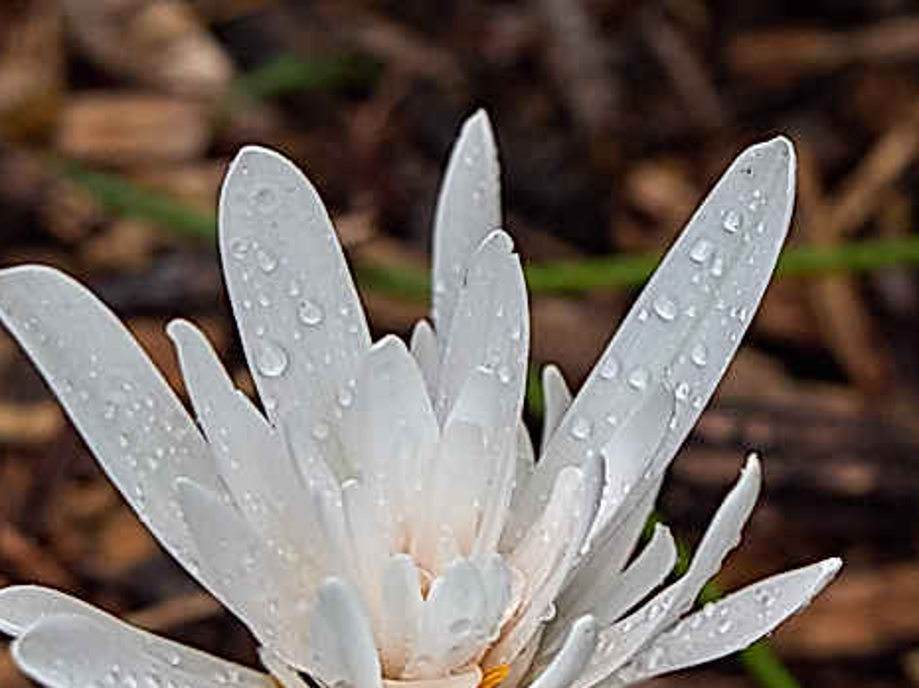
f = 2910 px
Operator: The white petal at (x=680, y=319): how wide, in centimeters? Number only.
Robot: 0.9
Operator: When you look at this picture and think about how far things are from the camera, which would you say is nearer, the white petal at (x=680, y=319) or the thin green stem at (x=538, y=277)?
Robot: white petal
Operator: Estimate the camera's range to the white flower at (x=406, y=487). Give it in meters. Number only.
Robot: 0.226
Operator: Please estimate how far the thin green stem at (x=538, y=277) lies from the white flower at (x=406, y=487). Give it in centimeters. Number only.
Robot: 9.7
